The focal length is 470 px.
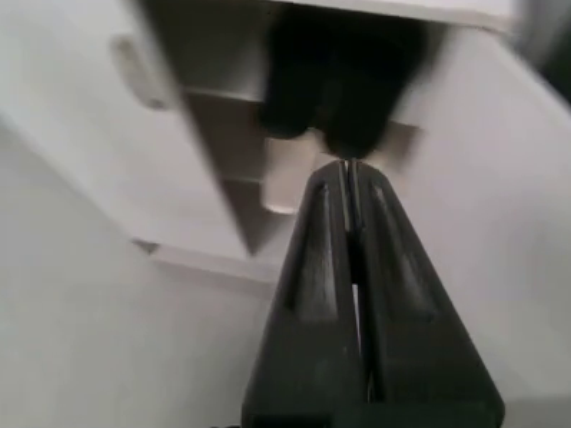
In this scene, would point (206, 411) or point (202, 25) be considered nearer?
point (202, 25)

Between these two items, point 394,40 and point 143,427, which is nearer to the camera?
point 394,40

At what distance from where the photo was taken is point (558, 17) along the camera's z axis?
648 millimetres

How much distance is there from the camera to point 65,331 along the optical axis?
3.805 ft

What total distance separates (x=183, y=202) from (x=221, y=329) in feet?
1.483

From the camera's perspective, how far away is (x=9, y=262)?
1.226m

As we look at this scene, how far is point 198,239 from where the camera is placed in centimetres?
95.3

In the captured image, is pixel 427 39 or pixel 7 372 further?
pixel 7 372

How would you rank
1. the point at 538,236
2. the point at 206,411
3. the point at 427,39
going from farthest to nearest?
the point at 206,411 > the point at 427,39 > the point at 538,236

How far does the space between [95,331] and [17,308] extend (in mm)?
209

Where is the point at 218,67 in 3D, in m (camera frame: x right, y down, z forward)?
(-0.086, -0.188, 0.602)

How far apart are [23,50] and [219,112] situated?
398mm

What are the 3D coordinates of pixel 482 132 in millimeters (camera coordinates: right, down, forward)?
(163, -67, 374)

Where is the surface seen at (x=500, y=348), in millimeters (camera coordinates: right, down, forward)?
(248, 156, 530)

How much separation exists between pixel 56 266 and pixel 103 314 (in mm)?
181

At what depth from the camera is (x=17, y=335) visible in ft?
3.829

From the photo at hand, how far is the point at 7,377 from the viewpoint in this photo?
1139mm

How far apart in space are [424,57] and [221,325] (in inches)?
31.17

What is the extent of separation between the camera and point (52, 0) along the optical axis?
403mm

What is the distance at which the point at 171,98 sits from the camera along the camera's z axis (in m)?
0.500

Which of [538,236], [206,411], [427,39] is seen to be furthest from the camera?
[206,411]

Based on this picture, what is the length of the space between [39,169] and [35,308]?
371 millimetres

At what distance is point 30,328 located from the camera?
1169mm
